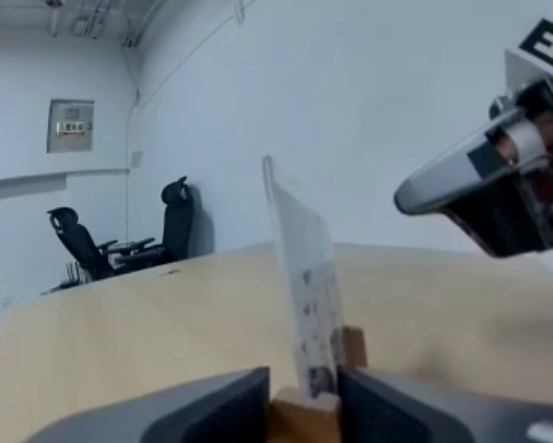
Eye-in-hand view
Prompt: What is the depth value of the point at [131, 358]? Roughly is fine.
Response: 8 inches.

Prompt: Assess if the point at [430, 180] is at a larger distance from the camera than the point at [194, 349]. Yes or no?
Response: No.

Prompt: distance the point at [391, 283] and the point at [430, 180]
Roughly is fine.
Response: 13 inches.

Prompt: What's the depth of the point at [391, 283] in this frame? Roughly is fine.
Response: 15 inches.

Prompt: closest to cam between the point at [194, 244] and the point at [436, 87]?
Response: The point at [436, 87].

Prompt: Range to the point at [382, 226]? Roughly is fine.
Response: 29 inches.

